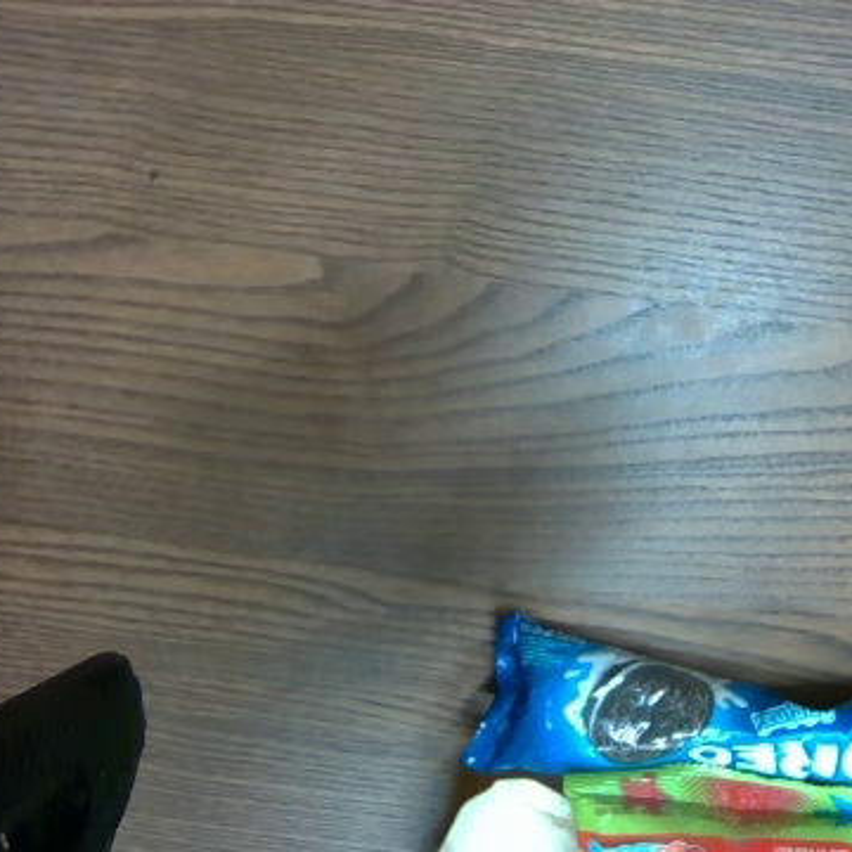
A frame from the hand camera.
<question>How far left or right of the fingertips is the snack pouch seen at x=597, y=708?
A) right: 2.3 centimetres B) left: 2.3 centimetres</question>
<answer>A</answer>
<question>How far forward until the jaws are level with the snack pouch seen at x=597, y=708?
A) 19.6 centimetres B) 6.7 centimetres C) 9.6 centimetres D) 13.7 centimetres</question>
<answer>D</answer>
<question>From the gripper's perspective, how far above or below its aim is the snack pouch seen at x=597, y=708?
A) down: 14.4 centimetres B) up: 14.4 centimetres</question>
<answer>A</answer>
